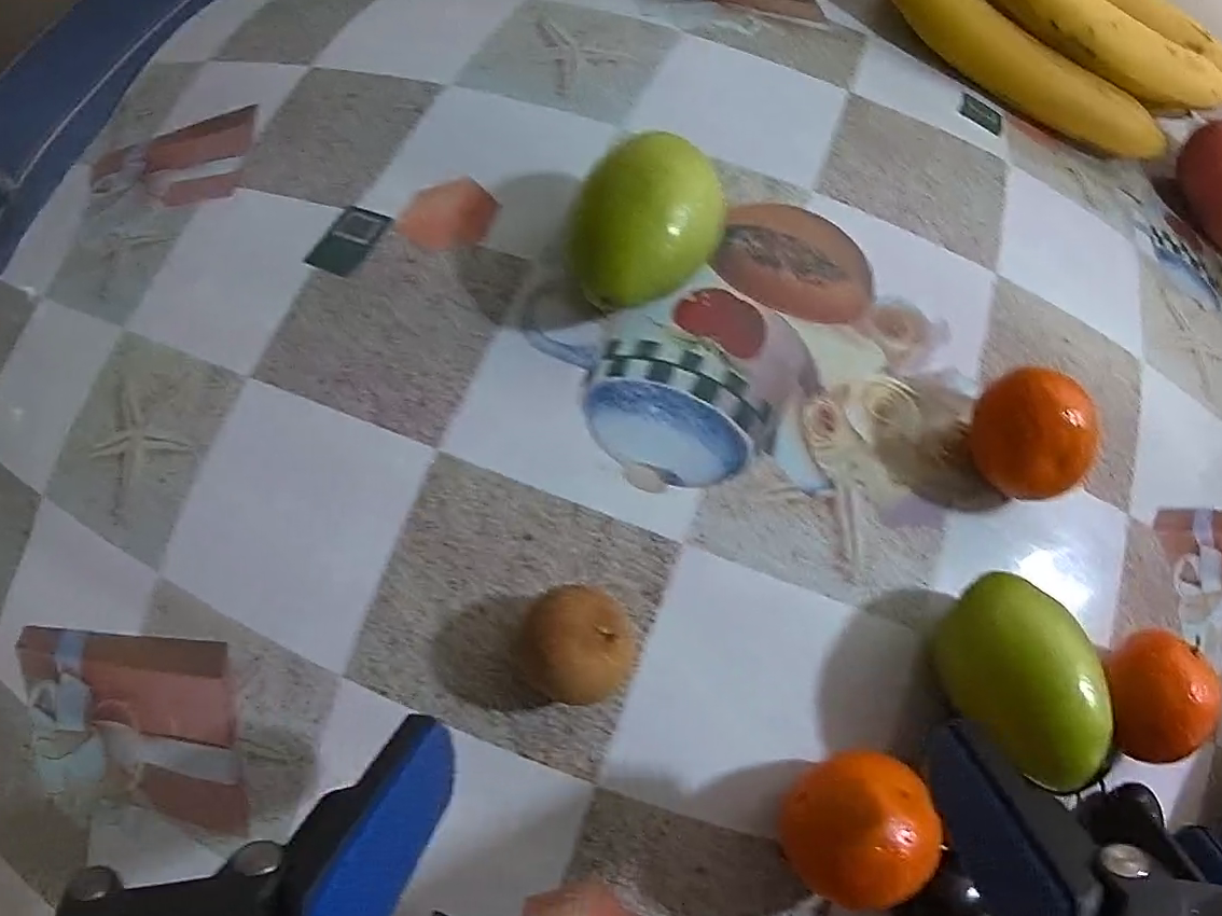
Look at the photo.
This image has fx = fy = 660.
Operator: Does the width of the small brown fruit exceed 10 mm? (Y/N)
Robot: Y.
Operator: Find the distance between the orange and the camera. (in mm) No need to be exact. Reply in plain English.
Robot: The camera is 121 mm from the orange.
